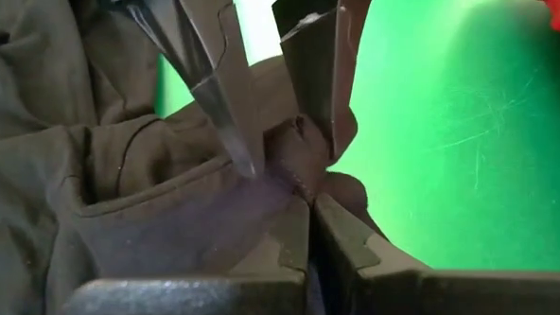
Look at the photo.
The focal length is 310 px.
Work out how far the point at x=207, y=174 is from the camera's viewpoint. [inches] Just the number.
4.9
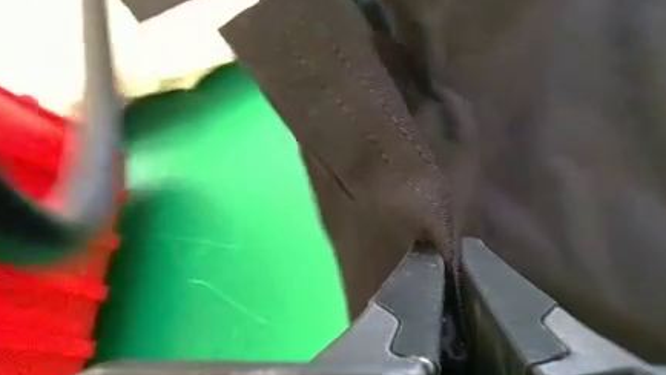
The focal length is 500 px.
Work out how far the point at x=255, y=265 is from the camera's viewpoint. [inches] Just the number.
11.6
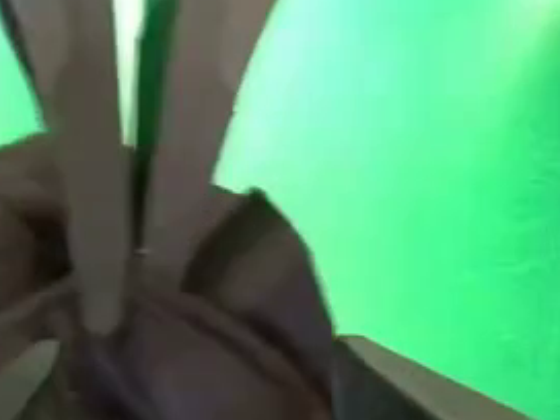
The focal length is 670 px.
Work out how far the point at x=13, y=221 is from the camera's viewpoint. [inches] Just the number.
6.3
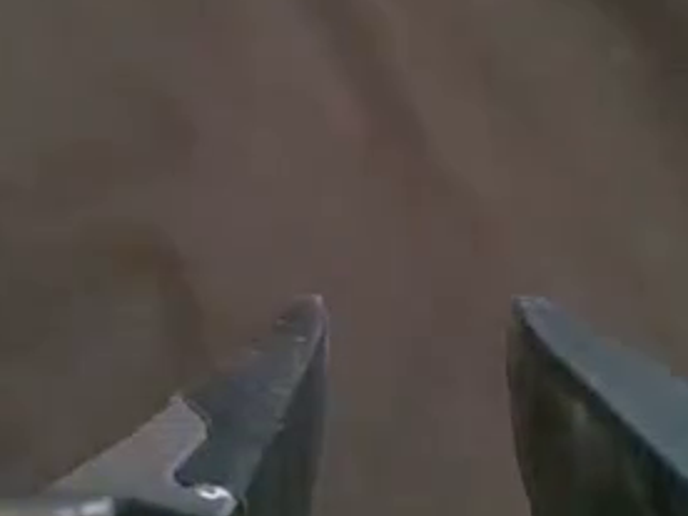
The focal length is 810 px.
Work out how far the point at x=544, y=444 is from the camera's viewpoint. [inches] Just the number.
3.5
